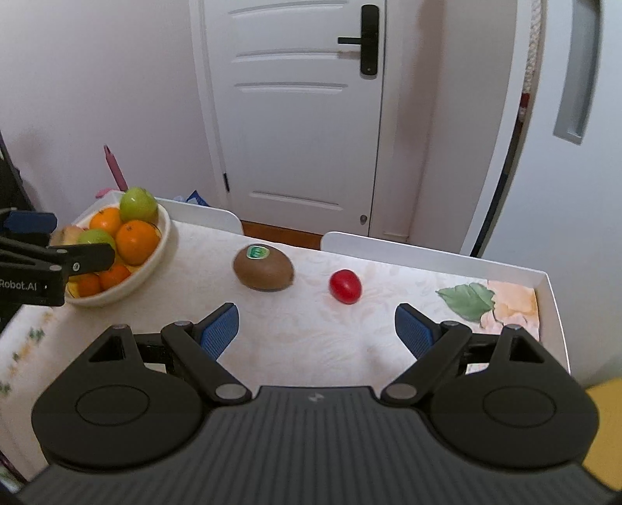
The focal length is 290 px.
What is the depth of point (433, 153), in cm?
81.6
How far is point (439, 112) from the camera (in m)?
0.74
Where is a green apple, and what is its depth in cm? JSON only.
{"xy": [139, 204], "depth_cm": 31.9}
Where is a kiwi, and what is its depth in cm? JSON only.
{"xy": [260, 265], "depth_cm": 27.8}
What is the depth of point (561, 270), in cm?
31.7
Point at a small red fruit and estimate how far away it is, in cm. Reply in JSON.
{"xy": [344, 284], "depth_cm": 27.3}
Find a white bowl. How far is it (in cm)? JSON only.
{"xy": [139, 276], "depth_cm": 26.8}
